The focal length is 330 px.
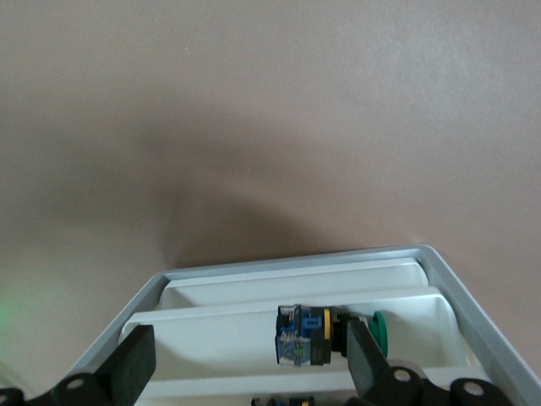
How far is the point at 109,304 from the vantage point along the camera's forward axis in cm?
39.0

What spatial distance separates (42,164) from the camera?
33.7cm

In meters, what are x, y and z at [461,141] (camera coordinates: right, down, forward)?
(0.160, -0.055, 0.277)

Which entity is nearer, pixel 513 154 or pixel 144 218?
pixel 513 154

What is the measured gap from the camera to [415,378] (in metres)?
0.102

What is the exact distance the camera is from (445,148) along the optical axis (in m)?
0.280

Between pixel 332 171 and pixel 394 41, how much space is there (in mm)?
115

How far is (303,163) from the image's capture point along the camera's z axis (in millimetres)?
301

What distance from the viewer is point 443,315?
224mm

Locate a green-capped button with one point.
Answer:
[333, 337]

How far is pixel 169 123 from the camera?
30.5cm

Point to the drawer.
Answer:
[254, 326]

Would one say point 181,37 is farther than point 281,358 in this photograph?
Yes

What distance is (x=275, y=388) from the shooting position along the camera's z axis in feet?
0.621

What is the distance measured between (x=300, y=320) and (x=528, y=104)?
0.248 m

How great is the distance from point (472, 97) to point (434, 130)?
3.7cm

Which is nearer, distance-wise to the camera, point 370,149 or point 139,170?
point 370,149

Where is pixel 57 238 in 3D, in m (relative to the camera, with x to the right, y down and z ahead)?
(-0.243, 0.036, 0.367)

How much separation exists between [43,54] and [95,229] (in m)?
0.175
